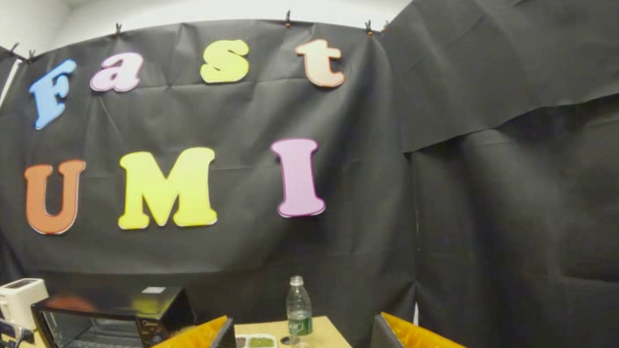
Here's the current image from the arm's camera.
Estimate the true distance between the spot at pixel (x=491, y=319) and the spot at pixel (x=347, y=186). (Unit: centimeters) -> About 72.6 cm
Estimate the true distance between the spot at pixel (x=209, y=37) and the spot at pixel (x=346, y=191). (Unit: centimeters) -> About 96.4 cm
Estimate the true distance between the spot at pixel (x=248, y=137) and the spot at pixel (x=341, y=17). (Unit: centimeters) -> About 97.9 cm
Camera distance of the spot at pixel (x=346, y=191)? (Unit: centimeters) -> About 103.9 cm
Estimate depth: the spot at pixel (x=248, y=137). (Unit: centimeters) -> About 99.5 cm
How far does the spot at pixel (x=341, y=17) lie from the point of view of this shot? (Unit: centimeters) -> About 131.5 cm
